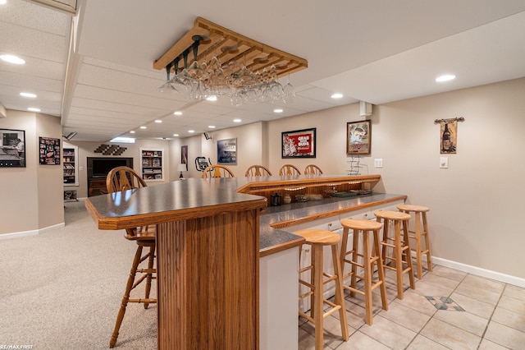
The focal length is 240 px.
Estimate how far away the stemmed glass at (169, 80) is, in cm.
183.7
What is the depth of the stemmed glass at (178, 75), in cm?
177.2
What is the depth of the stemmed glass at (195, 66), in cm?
158.0
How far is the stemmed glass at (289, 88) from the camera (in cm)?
214.0
